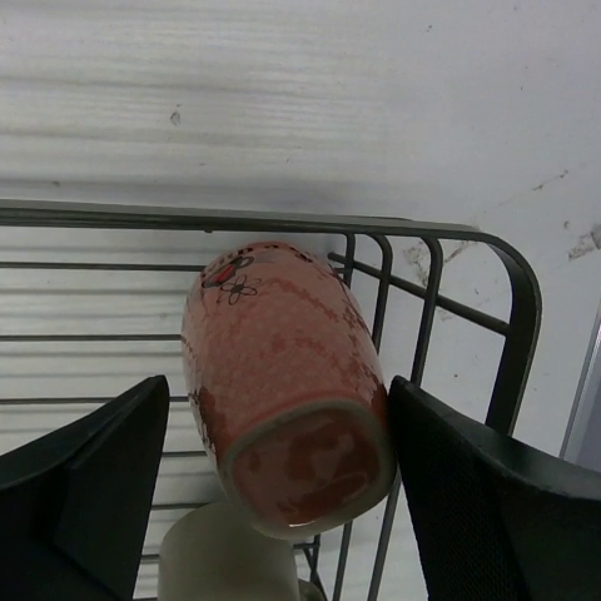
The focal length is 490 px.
Q: Cutting away the image from the bottom up, is the olive mug near (x=231, y=557) gone before the pink mug near (x=287, y=376)?
A: Yes
Q: Is `depth(the olive mug near (x=231, y=557)) - depth(the pink mug near (x=287, y=376))` negative or positive?
A: Positive
